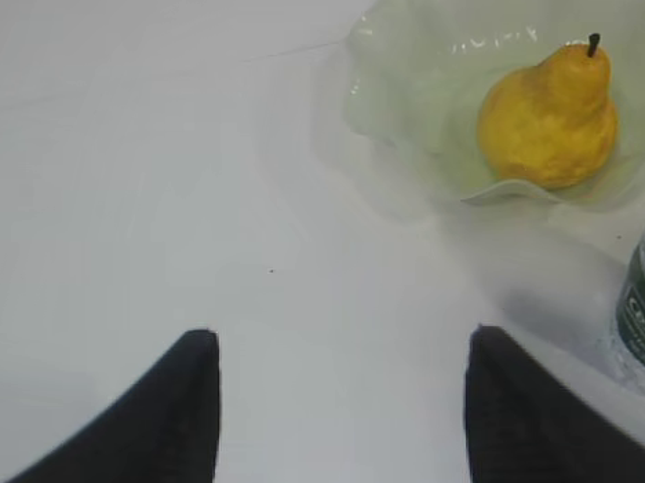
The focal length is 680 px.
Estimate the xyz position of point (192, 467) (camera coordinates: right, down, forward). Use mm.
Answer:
(-19, 33, 102)

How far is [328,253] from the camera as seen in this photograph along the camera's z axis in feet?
1.291

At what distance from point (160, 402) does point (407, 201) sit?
0.324m

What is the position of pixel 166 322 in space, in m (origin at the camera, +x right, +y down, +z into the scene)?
(-0.088, 0.046, 0.387)

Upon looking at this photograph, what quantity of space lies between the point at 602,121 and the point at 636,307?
11.4 cm

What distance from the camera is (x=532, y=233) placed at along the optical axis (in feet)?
1.242

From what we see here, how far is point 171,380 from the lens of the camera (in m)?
0.097

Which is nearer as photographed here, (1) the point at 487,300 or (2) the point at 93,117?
(1) the point at 487,300

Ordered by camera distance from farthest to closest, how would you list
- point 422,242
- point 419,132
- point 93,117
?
point 93,117 → point 419,132 → point 422,242

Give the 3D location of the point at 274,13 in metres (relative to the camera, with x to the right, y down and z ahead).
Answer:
(-0.038, -0.181, 0.526)

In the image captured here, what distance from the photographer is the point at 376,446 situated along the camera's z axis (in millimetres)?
330

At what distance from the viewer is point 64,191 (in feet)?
1.496

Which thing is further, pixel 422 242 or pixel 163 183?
pixel 163 183

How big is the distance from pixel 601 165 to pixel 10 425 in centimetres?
34.5

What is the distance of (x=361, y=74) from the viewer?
1.335 feet

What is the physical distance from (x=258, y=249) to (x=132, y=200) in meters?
0.098

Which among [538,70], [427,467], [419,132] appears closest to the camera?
[427,467]

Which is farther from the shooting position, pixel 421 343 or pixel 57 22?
pixel 57 22

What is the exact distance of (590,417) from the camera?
90 mm

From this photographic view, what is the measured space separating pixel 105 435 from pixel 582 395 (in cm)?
28.9

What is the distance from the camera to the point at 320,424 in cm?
34.1

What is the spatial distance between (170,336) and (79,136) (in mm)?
185

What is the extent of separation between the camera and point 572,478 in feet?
0.252
